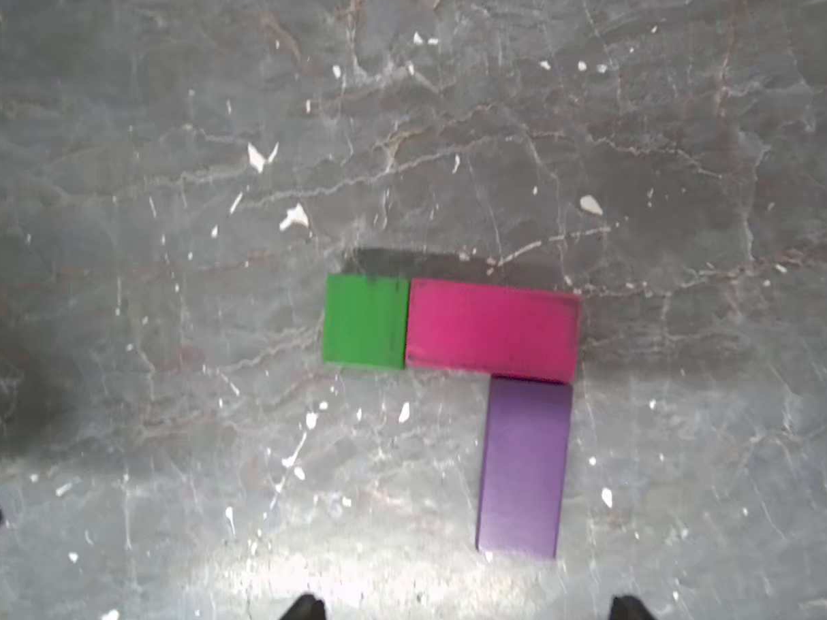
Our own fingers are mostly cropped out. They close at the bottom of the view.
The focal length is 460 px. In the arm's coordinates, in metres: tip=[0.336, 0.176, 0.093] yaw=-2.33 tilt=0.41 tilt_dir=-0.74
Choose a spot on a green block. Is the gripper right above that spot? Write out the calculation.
Green block: at (364, 301)
Spot straight below the gripper: (478, 495)
Offset right in the picture ~ -0.041 m
Offset up in the picture ~ 0.065 m
Picture right, in the arm's axes = (cos(yaw), sin(yaw)) = (cos(-2.33), sin(-2.33)) = (-0.688, -0.725)
Picture up, in the arm's axes = (-sin(yaw), cos(yaw)) = (0.725, -0.688)
Move = offset right * picture right + offset up * picture up = -0.041 * (-0.688, -0.725) + 0.065 * (0.725, -0.688) = (0.075, -0.015) m
Target = tip + move = (0.336, 0.176) + (0.075, -0.015) = (0.411, 0.161) m
Length of the move = sqrt(0.075**2 + (-0.015)**2) = 0.076 m
Lined up (within 0.02 m)? 0.076 >= 0.02, so no
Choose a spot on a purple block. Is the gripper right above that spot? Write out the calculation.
Purple block: at (527, 431)
Spot straight below the gripper: (478, 495)
Offset right in the picture ~ 0.017 m
Offset up in the picture ~ 0.023 m
Picture right, in the arm's axes = (cos(yaw), sin(yaw)) = (cos(-2.33), sin(-2.33)) = (-0.688, -0.725)
Picture up, in the arm's axes = (-sin(yaw), cos(yaw)) = (0.725, -0.688)
Move = offset right * picture right + offset up * picture up = 0.017 * (-0.688, -0.725) + 0.023 * (0.725, -0.688) = (0.005, -0.028) m
Target = tip + move = (0.336, 0.176) + (0.005, -0.028) = (0.341, 0.148) m
Length of the move = sqrt(0.005**2 + (-0.028)**2) = 0.028 m
Lined up (within 0.02 m)? 0.028 >= 0.02, so no
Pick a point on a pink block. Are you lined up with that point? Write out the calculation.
Pink block: at (505, 332)
Spot straight below the gripper: (478, 495)
Offset right in the picture ~ 0.009 m
Offset up in the picture ~ 0.055 m
Picture right, in the arm's axes = (cos(yaw), sin(yaw)) = (cos(-2.33), sin(-2.33)) = (-0.688, -0.725)
Picture up, in the arm's axes = (-sin(yaw), cos(yaw)) = (0.725, -0.688)
Move = offset right * picture right + offset up * picture up = 0.009 * (-0.688, -0.725) + 0.055 * (0.725, -0.688) = (0.034, -0.044) m
Target = tip + move = (0.336, 0.176) + (0.034, -0.044) = (0.370, 0.132) m
Length of the move = sqrt(0.034**2 + (-0.044)**2) = 0.056 m
Lined up (within 0.02 m)? 0.056 >= 0.02, so no
